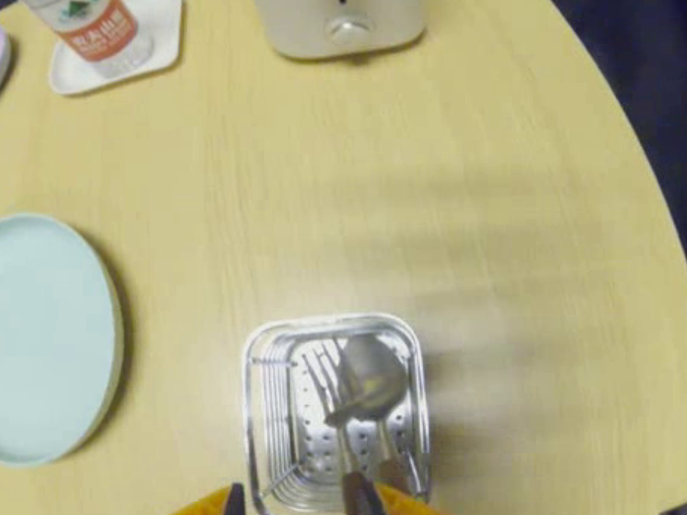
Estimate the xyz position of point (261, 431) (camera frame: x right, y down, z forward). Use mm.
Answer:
(-48, 120, 274)

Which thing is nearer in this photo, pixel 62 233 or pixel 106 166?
pixel 62 233

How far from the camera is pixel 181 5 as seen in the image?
0.40 metres

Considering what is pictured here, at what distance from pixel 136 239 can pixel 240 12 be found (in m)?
0.26

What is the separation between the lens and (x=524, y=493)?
24.1cm

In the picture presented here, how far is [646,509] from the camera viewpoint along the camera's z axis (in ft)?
0.73

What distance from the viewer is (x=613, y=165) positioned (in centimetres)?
30.2

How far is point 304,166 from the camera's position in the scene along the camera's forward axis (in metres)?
0.33

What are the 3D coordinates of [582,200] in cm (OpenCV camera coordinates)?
(16.0, -4.6, 29.7)

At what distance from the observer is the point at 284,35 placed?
316mm

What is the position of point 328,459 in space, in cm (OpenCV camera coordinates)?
(-0.7, 13.3, 25.7)

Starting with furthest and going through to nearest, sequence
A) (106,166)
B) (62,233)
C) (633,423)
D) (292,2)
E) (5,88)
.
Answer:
(5,88), (106,166), (62,233), (292,2), (633,423)

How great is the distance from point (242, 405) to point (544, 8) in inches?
17.56

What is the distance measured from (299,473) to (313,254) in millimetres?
155

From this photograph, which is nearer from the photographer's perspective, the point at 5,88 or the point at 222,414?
the point at 222,414

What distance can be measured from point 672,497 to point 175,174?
0.44 m

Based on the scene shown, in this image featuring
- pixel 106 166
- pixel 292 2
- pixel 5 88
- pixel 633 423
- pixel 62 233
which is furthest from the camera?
pixel 5 88

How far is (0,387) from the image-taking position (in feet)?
0.96

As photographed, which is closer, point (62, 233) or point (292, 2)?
point (292, 2)

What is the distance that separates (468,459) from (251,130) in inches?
11.51

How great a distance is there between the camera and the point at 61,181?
1.146 feet

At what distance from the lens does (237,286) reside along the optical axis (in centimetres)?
30.6

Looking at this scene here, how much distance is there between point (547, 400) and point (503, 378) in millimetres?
32
